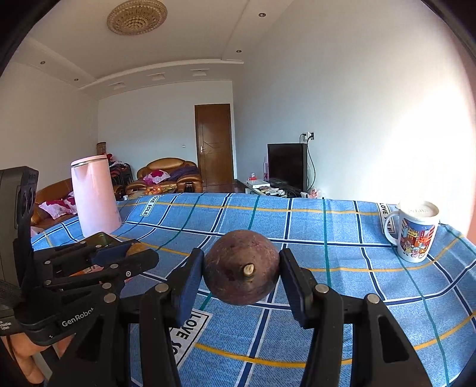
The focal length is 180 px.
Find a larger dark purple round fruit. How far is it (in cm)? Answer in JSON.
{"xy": [242, 263], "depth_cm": 9.5}
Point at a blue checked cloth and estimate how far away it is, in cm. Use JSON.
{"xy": [255, 344], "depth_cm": 14.6}
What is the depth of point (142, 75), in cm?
278.5
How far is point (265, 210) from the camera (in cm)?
40.5
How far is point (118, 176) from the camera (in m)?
3.294
